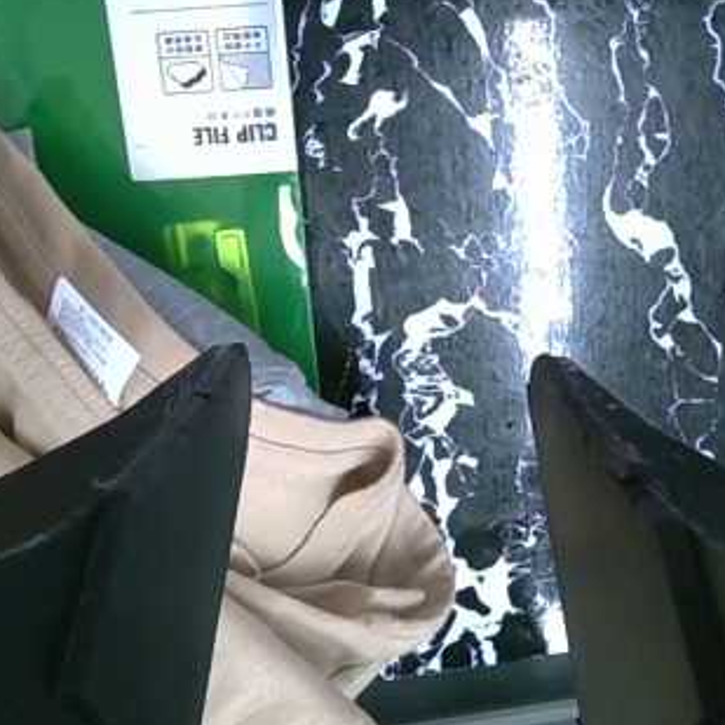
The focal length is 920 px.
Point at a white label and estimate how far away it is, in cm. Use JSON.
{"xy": [193, 8], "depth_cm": 27.4}
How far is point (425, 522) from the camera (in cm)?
34.1
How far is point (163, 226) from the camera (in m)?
0.29
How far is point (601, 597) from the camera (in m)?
0.10
